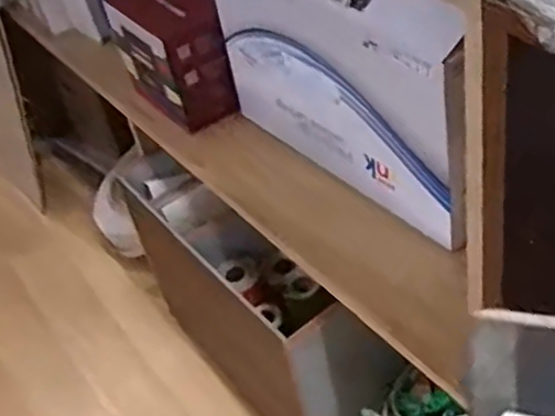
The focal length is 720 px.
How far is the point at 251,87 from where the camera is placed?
103.7cm

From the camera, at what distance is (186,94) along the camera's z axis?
1.084m

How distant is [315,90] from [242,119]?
0.250m

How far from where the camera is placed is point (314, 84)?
0.861 meters

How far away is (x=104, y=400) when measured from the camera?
1453 millimetres

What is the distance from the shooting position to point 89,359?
4.893 feet

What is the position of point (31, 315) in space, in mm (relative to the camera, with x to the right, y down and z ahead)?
(-479, 205, 1577)

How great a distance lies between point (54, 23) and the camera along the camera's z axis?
1.553m

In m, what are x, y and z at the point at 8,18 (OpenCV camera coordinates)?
(-0.544, -0.399, 1.558)

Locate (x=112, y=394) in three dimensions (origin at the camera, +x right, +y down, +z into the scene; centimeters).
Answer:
(-29.2, 33.6, 144.4)

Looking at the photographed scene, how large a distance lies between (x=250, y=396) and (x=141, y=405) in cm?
19.7

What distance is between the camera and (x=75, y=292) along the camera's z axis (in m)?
1.621

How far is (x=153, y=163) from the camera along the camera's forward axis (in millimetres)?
1259

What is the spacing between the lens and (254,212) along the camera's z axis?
1124 mm
